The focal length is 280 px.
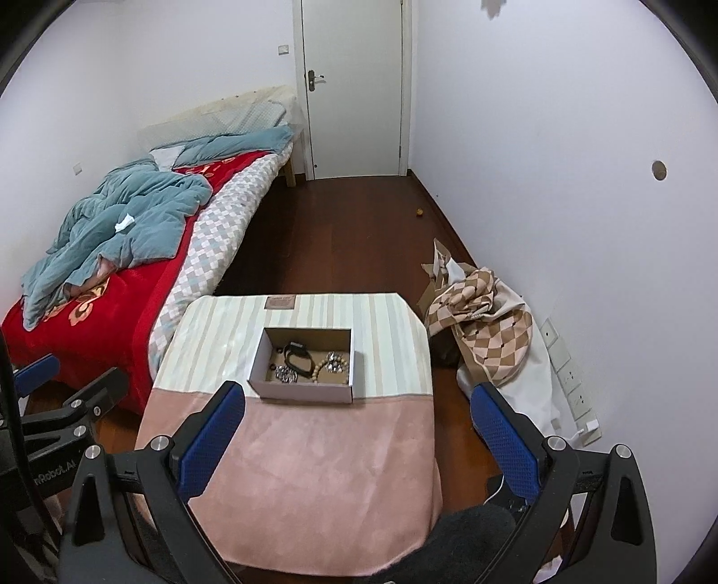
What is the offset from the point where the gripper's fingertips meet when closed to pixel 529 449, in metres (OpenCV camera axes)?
(0.052, 0.008, -0.064)

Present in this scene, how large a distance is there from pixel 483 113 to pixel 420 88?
1.077 meters

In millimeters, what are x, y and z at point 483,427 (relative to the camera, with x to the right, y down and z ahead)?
(51, 50, 96)

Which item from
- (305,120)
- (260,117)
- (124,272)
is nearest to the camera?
(124,272)

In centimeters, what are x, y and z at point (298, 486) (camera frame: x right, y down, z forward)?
(-9.6, 29.7, 37.6)

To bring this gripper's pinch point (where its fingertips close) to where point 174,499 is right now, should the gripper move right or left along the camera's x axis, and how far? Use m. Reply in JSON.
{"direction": "left", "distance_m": 0.046}

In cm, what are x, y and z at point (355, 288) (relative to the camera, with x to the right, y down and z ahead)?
(-0.8, -8.1, 135.9)

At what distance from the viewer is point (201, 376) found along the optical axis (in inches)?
20.36

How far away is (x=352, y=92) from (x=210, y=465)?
2490 mm

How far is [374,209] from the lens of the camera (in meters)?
1.927

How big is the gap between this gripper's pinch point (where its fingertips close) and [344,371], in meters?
0.412

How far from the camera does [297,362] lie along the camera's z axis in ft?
1.787

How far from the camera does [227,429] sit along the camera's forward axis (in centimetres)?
9.1

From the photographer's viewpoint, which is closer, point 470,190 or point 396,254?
point 470,190

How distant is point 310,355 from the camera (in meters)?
0.534

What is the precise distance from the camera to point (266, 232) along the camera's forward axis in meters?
1.746

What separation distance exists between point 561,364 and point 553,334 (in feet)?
0.357

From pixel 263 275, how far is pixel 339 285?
0.432m

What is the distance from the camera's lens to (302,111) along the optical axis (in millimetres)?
1874

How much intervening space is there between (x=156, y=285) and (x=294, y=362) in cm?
48.5

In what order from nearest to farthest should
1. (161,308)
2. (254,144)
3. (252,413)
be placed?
(252,413)
(161,308)
(254,144)

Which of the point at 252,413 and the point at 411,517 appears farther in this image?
the point at 252,413

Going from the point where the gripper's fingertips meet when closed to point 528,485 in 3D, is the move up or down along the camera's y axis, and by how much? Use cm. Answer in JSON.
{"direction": "down", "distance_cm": 1.9}

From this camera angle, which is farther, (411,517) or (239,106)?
(239,106)

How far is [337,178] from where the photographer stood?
2.378m

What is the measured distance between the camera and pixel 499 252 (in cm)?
108.7

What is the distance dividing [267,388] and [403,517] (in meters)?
0.320
